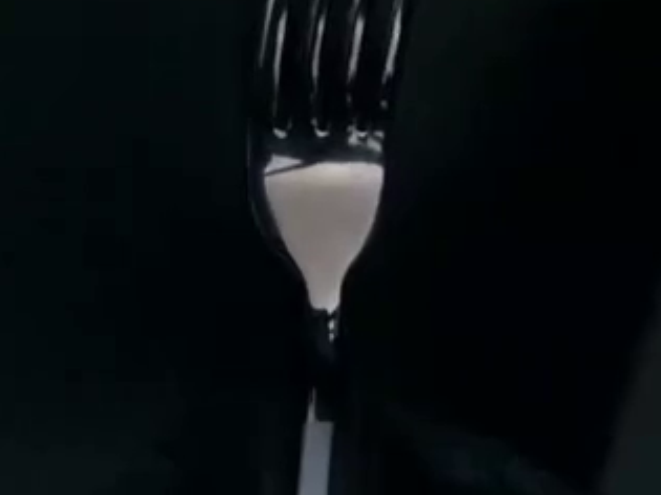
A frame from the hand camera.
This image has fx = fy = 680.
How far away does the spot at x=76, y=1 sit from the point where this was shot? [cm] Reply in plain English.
Estimated at 8.7 cm.
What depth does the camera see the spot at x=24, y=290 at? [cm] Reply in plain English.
Somewhere near 9.3 cm.
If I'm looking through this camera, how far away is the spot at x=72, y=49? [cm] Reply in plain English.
The camera is 8.9 cm from the spot at x=72, y=49.
